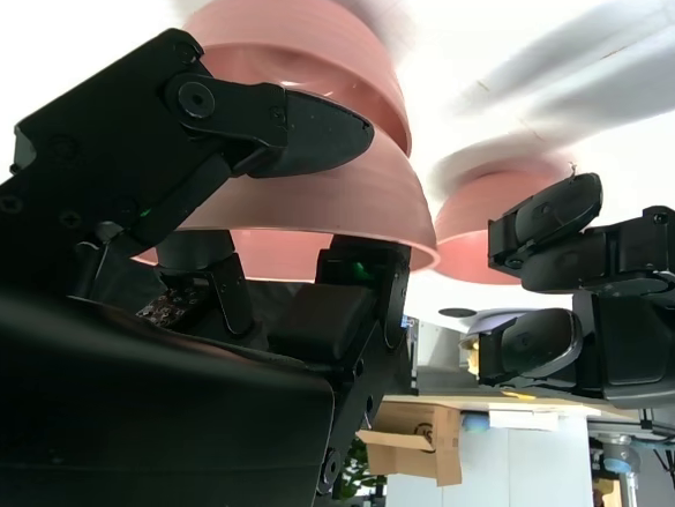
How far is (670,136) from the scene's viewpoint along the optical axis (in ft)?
0.846

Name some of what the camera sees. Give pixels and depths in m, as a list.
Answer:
- top bowl (332, 210): 0.119 m

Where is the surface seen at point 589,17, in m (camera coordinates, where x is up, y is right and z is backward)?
(0.102, 0.109, -0.195)

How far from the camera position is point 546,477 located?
173.2cm

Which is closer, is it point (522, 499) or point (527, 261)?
point (527, 261)

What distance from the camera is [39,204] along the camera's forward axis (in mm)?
67

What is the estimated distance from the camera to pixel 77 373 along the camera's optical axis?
0.180 ft

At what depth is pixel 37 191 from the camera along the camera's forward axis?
67 mm

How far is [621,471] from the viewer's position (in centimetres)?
185.3

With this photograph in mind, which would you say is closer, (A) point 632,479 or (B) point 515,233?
(B) point 515,233

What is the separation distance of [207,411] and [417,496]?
226.8 cm

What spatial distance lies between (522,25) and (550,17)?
12 mm

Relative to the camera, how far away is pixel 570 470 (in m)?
1.694

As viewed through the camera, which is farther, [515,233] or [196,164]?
[515,233]

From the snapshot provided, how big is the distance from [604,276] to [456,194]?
0.152 m

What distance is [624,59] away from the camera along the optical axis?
0.212 metres

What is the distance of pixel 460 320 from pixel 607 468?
5.672 ft

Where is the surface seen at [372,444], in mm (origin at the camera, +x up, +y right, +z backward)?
(-809, 147, -1907)
